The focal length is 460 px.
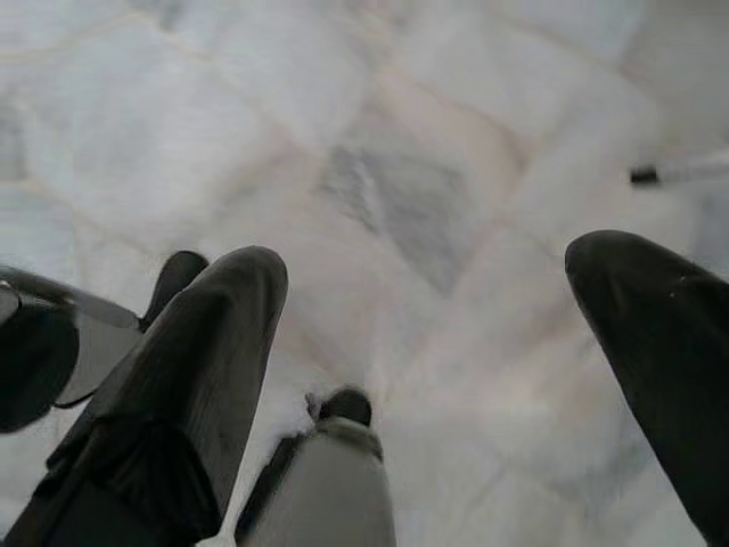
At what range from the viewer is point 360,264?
0.649 metres

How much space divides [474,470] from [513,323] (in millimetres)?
213

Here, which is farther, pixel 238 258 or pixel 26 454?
pixel 26 454

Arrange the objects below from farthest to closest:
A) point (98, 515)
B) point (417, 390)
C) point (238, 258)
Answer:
point (417, 390)
point (238, 258)
point (98, 515)

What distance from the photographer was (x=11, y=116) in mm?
653

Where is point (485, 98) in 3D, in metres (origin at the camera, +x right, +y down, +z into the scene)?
(0.174, -0.243, 0.655)

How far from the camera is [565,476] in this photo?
0.644 meters

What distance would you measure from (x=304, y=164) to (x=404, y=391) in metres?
0.348

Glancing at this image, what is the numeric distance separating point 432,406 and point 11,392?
1.608 feet

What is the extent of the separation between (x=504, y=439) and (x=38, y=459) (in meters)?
0.654

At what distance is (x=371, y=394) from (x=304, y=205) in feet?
0.923

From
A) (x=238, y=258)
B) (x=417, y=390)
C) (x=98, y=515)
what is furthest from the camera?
(x=417, y=390)

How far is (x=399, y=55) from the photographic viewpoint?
0.655m

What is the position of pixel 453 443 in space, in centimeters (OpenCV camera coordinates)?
(12.6, 24.4, 64.2)

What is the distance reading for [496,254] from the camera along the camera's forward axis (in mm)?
649

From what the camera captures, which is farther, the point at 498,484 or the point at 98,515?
the point at 498,484

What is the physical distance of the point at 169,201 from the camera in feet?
2.130

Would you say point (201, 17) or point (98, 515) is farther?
point (201, 17)

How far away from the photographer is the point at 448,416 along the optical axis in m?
0.643

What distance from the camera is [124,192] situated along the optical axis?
2.131 ft

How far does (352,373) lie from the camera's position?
643 millimetres

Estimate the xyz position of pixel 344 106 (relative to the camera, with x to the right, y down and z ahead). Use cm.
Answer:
(-2.8, -23.1, 65.3)

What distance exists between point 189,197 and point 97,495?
623 mm
